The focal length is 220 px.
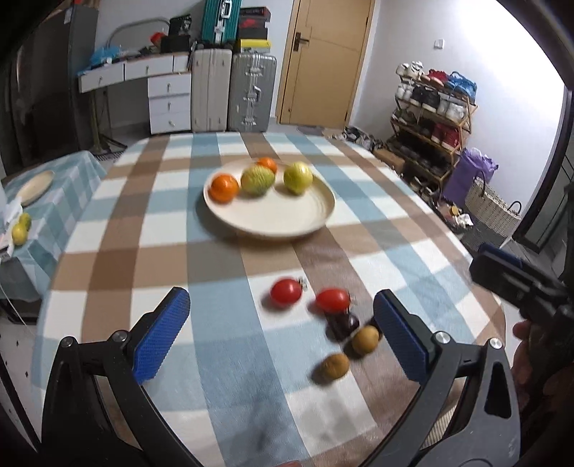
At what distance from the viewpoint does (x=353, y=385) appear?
15.5 centimetres

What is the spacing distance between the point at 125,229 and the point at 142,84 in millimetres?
2097

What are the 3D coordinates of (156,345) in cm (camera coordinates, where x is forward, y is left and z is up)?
(6.7, 4.9, -4.7)

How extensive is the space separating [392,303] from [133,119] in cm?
244.7

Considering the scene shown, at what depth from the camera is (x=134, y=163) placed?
0.39 meters

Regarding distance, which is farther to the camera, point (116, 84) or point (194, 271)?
point (116, 84)

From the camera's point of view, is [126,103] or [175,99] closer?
[175,99]

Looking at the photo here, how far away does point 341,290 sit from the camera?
0.21 metres

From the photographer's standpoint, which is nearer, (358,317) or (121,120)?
(358,317)

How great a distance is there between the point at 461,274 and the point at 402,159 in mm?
1547

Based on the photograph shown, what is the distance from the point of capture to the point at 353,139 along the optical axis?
215.4cm

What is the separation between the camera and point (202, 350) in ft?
0.54

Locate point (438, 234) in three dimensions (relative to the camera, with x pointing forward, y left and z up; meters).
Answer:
(0.357, -0.313, -0.020)

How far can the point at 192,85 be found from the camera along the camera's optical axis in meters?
1.33

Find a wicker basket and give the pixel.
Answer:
(492, 208)

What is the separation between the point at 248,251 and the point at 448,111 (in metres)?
1.63

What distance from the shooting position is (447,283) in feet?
0.86

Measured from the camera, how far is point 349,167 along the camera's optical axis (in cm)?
50.2
